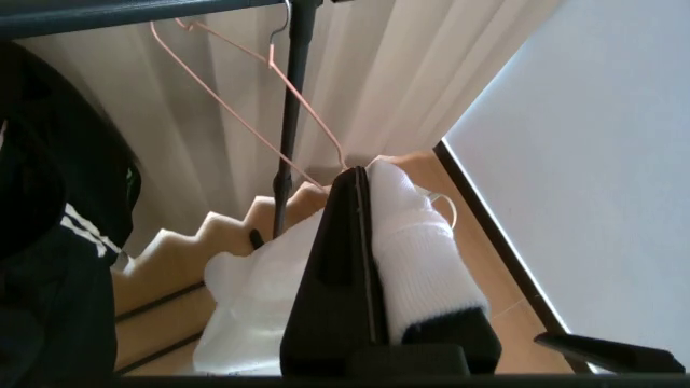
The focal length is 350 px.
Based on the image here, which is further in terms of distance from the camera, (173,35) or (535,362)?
(535,362)

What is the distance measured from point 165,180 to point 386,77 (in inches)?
26.54

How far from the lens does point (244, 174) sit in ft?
3.878

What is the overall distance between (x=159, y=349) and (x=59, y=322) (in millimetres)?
833

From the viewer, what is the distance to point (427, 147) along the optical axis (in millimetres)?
1721

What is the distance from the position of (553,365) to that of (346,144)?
4.009 feet

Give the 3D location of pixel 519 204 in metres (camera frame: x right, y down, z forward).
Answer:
(0.722, 0.044, 1.416)

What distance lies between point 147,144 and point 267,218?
0.702 metres

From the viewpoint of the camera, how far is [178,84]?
72.8 centimetres

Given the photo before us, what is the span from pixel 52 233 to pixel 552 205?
141.6 cm

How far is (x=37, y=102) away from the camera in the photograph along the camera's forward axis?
1.387 feet

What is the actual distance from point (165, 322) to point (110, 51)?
37.49 inches

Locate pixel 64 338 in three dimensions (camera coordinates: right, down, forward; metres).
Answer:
(-0.358, 0.189, 0.452)

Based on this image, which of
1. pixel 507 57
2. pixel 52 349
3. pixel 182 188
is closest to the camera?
pixel 52 349

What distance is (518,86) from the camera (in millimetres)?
1258

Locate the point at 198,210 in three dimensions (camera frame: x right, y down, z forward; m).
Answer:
(-0.504, 0.062, 1.253)

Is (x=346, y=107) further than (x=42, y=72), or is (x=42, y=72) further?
(x=346, y=107)

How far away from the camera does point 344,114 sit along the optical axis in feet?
3.661

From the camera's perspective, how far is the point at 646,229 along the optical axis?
40.31 inches

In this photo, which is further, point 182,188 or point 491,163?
point 491,163

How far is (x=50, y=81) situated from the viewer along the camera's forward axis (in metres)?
0.459

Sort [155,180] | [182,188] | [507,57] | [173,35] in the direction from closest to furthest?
[173,35]
[155,180]
[182,188]
[507,57]

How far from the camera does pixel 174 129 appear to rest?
84.2 cm
